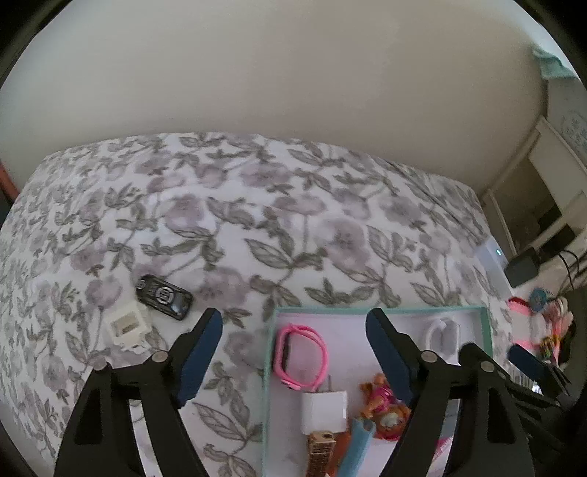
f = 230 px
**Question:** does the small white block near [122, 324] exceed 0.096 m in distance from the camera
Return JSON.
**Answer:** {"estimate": true}

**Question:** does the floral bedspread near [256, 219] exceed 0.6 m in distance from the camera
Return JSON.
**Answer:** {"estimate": false}

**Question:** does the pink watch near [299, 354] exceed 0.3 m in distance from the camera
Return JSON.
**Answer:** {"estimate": false}

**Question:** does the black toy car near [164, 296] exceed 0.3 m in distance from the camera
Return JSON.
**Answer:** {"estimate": false}

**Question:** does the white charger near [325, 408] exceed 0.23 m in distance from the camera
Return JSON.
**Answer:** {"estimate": false}

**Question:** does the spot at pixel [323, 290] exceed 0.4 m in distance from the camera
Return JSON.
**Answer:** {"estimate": false}

